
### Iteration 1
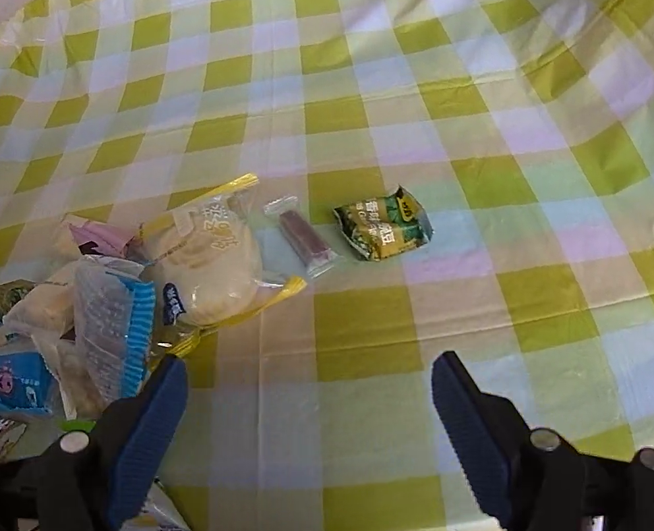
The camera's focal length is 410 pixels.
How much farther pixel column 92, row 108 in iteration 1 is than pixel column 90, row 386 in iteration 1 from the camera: 24cm.

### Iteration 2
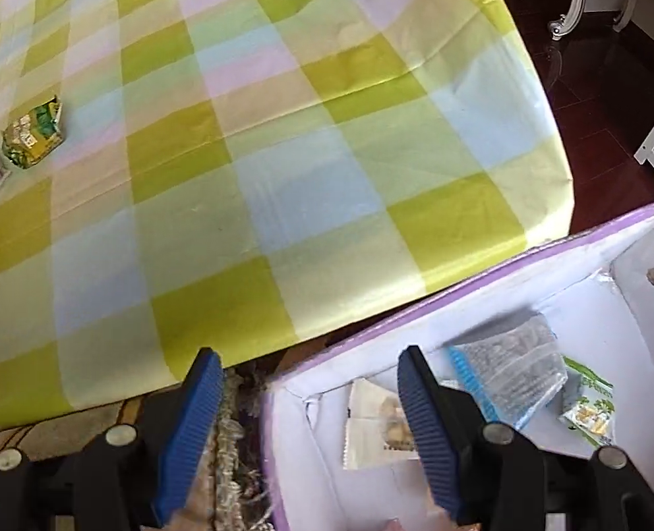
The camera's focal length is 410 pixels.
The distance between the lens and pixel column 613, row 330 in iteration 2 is 28cm.
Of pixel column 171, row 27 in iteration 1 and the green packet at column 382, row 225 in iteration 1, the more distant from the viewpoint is pixel column 171, row 27 in iteration 1.
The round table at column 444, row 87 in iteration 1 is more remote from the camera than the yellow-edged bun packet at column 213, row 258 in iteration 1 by 14cm.
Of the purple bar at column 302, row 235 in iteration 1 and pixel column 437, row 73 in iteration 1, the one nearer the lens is the purple bar at column 302, row 235 in iteration 1.
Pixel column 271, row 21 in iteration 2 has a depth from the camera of 24cm.
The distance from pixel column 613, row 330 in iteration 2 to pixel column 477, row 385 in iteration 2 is 15cm.
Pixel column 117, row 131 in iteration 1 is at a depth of 39cm.
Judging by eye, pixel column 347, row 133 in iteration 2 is 20cm from the camera.
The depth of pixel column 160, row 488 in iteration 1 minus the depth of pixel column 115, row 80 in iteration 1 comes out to -27cm.
